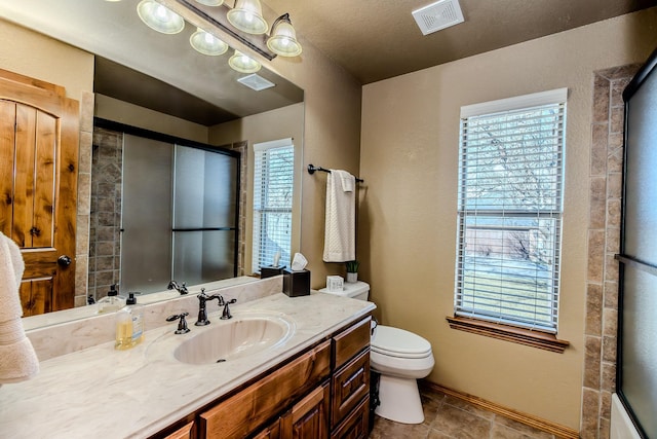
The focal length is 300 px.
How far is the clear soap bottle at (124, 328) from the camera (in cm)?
102.5
